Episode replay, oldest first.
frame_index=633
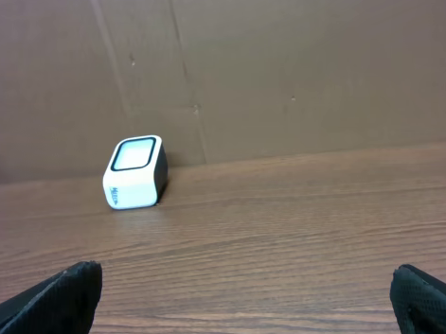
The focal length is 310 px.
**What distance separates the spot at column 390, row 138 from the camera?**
Maybe 57.5 centimeters.

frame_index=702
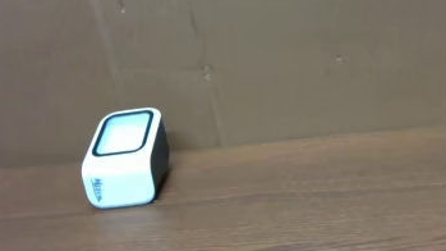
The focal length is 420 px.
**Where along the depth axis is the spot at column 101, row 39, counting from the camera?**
Approximately 64.0 centimeters.

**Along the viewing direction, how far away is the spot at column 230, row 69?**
It's 61.5 centimeters away.

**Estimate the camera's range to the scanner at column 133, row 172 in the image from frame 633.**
Approximately 52.0 centimeters.

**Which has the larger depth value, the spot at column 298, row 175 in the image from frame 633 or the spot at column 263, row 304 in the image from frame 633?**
the spot at column 298, row 175 in the image from frame 633

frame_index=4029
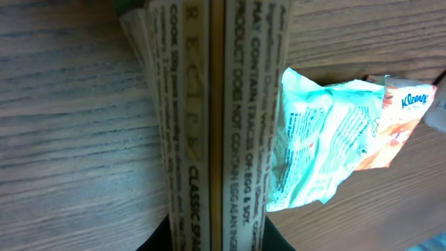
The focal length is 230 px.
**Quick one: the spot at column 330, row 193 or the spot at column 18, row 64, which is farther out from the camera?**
The spot at column 330, row 193 sits farther back.

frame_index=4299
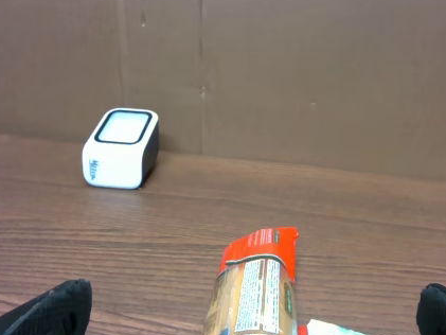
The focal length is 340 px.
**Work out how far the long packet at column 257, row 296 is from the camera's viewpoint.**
Depth: 24.4 centimeters.

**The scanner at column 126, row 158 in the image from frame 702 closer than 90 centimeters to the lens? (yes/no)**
yes

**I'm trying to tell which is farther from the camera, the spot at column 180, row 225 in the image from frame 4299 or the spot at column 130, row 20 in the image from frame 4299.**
That's the spot at column 130, row 20 in the image from frame 4299.

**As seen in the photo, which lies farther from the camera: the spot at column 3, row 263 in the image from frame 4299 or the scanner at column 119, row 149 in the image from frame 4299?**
I think the scanner at column 119, row 149 in the image from frame 4299.

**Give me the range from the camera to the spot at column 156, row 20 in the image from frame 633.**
It's 55.6 centimeters away.

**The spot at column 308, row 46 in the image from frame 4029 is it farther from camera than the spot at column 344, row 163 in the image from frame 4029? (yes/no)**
no

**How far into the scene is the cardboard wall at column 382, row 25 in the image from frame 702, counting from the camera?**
54.6 centimeters from the camera.

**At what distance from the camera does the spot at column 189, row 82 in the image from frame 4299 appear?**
Close to 60.5 centimeters.

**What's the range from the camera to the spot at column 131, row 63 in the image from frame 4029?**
About 10.8 centimeters from the camera.

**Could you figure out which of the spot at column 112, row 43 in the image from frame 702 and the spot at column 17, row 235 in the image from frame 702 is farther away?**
It would be the spot at column 112, row 43 in the image from frame 702.

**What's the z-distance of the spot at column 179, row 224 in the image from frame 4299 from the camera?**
44.5 centimeters from the camera.

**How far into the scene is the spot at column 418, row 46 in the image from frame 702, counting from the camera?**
54.5 centimeters.

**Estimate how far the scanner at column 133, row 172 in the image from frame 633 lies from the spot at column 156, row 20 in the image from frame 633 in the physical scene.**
I get 27.6 centimeters.

